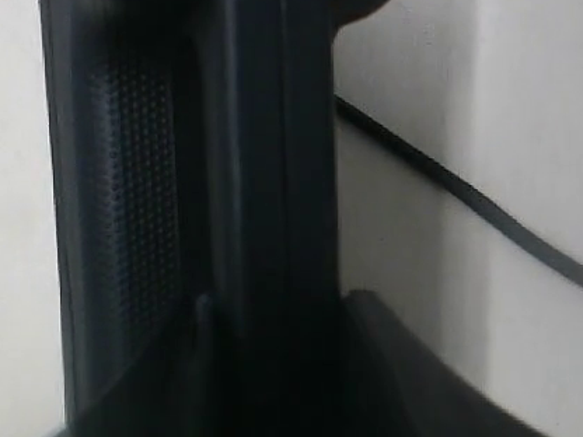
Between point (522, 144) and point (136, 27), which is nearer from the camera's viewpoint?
point (136, 27)

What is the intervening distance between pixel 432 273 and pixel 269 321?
0.191 meters

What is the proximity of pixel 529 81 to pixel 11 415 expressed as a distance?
0.294 m

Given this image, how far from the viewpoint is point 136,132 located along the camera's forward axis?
0.440 ft

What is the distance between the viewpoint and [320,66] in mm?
114

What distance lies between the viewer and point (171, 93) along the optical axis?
0.134m

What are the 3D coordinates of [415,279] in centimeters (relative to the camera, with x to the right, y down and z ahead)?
(5.3, 2.6, 29.6)

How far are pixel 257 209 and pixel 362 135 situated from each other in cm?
18.7

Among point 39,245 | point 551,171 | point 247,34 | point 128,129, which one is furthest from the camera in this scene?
point 39,245

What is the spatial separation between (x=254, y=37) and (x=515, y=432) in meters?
0.070

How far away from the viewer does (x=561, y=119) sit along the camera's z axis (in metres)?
0.275

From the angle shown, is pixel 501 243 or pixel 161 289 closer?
pixel 161 289

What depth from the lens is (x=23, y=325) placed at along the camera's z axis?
1.138ft

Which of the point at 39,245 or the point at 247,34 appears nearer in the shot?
the point at 247,34

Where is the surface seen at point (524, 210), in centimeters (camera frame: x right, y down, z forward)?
(9.4, -0.3, 28.2)

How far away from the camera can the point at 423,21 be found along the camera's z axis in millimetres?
281

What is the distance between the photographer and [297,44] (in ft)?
0.370

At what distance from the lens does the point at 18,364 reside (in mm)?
350

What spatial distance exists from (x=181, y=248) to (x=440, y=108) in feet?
0.579

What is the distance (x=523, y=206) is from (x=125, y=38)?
0.656 ft

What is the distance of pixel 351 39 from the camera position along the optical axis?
28.9cm

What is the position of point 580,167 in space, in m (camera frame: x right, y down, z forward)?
(0.114, -0.020, 0.275)

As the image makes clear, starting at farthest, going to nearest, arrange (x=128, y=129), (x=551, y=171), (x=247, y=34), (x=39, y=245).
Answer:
(x=39, y=245), (x=551, y=171), (x=128, y=129), (x=247, y=34)
